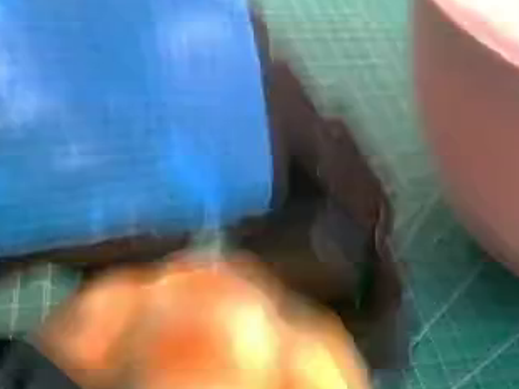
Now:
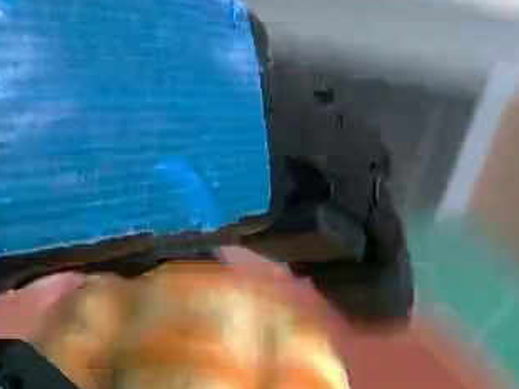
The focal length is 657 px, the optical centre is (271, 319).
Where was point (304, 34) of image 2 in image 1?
out of view
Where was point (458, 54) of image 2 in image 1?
out of view
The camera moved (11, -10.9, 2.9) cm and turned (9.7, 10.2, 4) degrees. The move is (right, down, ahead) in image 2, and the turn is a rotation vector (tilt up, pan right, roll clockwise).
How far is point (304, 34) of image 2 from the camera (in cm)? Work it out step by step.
In image 1: out of view, so can't triangulate
Depth by eye ≈ 98.7 cm
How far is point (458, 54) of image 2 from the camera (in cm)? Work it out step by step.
In image 1: out of view, so can't triangulate
Depth by eye ≈ 100.3 cm
